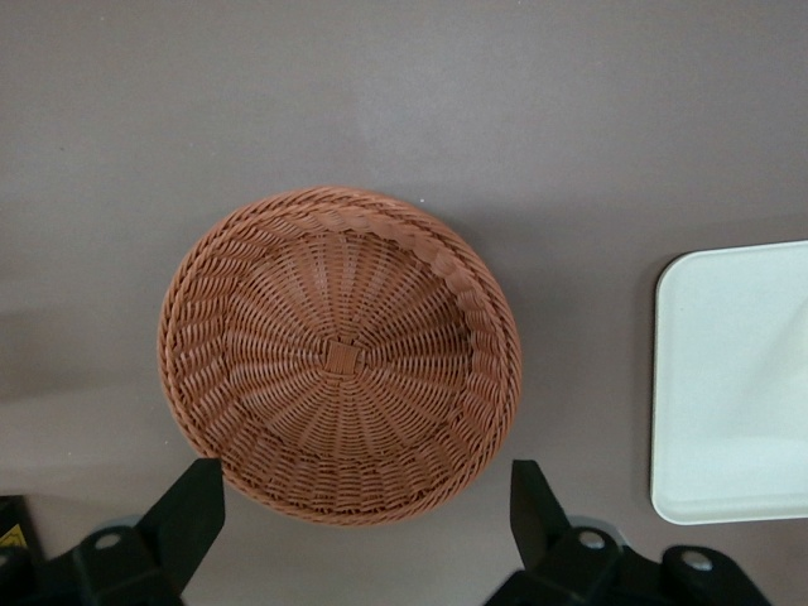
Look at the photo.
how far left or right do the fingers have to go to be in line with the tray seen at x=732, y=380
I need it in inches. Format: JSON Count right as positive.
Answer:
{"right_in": 11.9}
